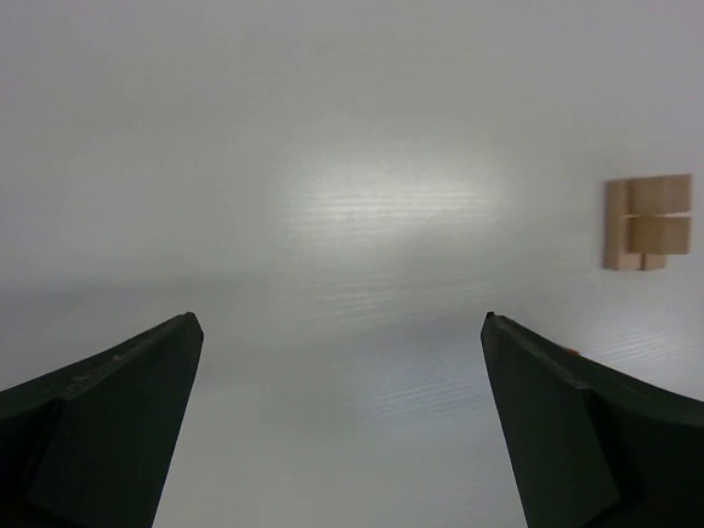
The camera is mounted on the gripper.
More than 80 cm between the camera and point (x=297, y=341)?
No
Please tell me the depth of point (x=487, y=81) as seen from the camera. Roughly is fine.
Roughly 35 cm
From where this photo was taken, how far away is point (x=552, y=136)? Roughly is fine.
Roughly 37 cm
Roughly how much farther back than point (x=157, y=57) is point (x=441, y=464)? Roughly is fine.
Roughly 9 cm
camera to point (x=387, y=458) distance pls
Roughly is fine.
Roughly 36 cm
